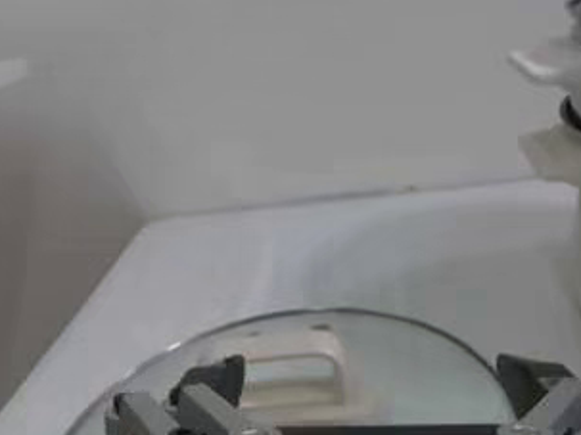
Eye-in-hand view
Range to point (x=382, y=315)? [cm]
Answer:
~48.6 centimetres.
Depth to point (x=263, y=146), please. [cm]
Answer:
~73.2 centimetres.
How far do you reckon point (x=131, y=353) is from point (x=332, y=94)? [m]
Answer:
~0.358 metres.
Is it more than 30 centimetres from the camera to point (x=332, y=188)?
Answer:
Yes.
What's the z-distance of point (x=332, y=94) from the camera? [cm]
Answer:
~70.3 centimetres.
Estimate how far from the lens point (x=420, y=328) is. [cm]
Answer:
~46.3 centimetres.
